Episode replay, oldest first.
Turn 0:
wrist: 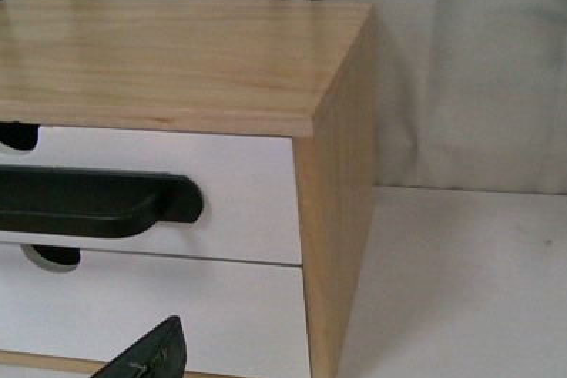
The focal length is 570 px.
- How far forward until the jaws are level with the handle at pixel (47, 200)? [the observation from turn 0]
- 18.5 cm
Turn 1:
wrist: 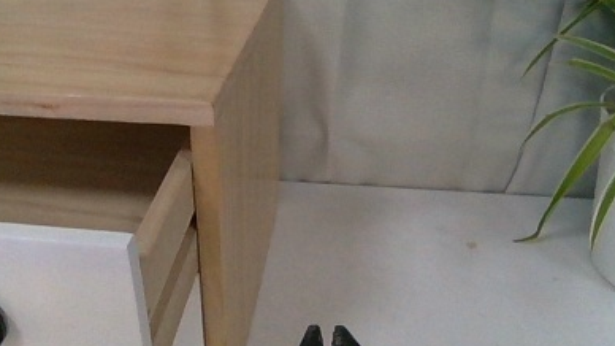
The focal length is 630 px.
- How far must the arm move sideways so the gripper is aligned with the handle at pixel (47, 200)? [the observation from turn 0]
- 17.6 cm to the left
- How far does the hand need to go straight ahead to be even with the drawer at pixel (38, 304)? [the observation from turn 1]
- 10.2 cm
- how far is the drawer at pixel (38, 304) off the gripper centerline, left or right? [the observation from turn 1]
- 8.8 cm to the left
